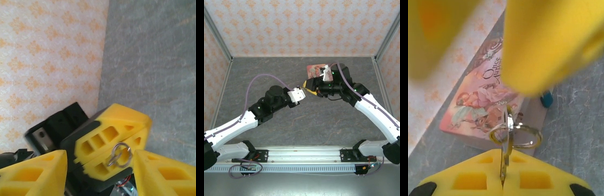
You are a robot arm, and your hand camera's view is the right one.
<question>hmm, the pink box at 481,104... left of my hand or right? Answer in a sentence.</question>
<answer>I'd say left.</answer>
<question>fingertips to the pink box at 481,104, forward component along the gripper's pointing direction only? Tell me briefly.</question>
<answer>265 mm ahead.</answer>
